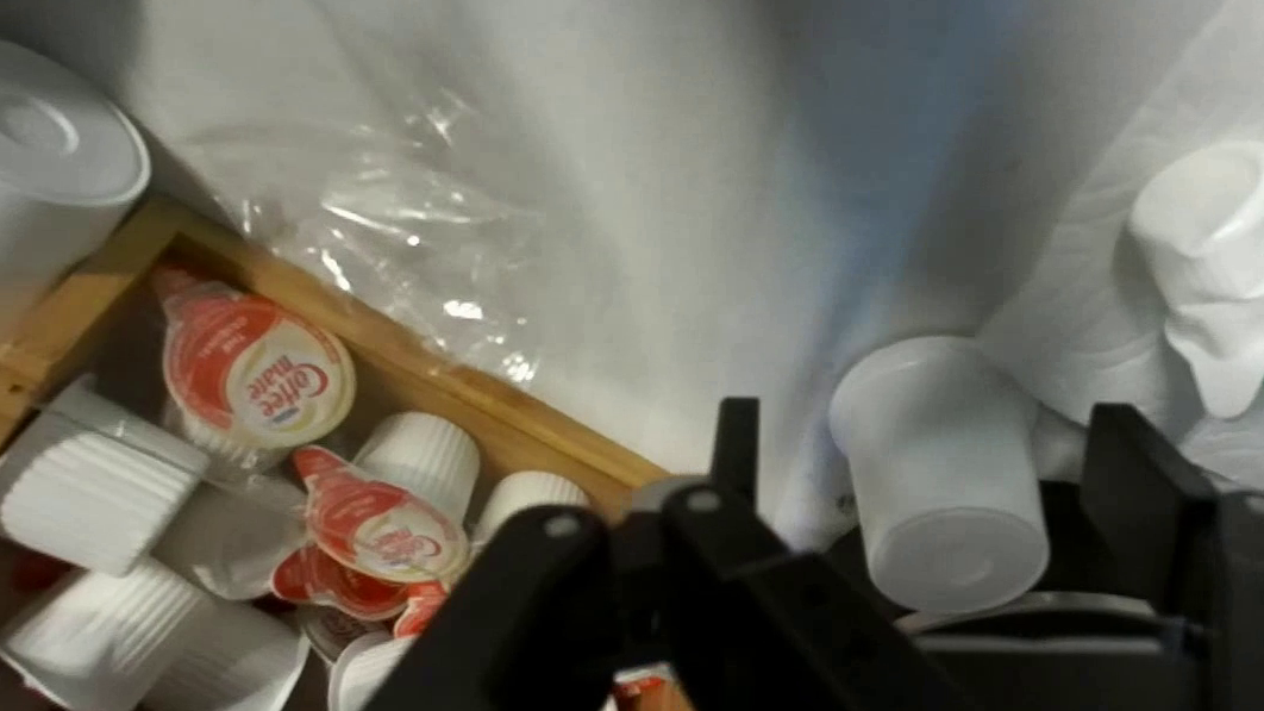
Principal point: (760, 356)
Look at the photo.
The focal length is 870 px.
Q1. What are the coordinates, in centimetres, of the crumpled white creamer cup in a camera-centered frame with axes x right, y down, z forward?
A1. [7.9, -1.9, 15.0]

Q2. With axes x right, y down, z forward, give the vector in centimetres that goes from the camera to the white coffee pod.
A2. [3.8, 2.3, 17.3]

